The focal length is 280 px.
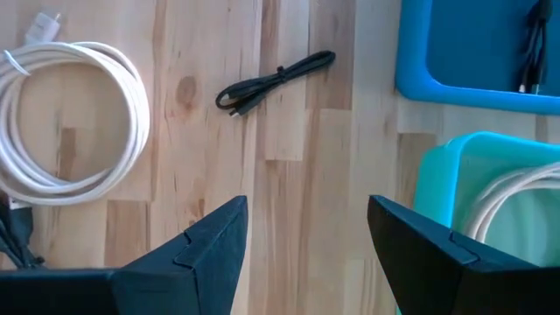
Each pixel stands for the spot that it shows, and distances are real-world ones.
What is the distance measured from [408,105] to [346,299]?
0.193m

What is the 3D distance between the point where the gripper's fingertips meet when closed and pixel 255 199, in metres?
0.162

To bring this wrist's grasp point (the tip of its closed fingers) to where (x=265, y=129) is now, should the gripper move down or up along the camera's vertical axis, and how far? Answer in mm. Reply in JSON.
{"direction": "up", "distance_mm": 45}

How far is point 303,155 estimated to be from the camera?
0.876 ft

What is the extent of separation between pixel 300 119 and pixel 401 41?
0.386ft

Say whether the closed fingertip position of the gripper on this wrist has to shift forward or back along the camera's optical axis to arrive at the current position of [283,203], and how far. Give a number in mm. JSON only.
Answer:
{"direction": "forward", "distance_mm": 156}

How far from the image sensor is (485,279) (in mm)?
53

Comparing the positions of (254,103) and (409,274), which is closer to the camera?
(409,274)

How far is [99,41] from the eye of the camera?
0.865ft

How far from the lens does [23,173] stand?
24.3 centimetres

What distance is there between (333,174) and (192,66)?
0.167 metres

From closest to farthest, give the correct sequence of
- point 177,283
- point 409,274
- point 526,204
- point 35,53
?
point 177,283 → point 409,274 → point 35,53 → point 526,204

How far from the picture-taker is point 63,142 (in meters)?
0.260

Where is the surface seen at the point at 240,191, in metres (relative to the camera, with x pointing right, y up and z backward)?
(-0.043, -0.031, -0.265)

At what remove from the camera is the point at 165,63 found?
0.870 ft

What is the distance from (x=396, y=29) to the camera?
273 mm

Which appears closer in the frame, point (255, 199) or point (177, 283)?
point (177, 283)

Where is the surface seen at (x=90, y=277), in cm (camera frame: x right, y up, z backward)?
(-2.4, -1.5, -3.4)

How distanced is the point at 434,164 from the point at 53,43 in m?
0.336

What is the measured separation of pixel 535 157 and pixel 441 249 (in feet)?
0.762

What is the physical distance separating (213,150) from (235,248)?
0.618ft

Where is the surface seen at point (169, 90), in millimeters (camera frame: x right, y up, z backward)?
(-109, 63, -265)

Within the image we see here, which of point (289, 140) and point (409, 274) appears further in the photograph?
point (289, 140)

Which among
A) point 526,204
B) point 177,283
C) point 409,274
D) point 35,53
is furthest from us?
point 526,204

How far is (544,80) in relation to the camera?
267mm

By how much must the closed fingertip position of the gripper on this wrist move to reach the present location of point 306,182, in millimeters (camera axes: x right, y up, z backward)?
(9, -5, -157)

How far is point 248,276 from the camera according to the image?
0.263m
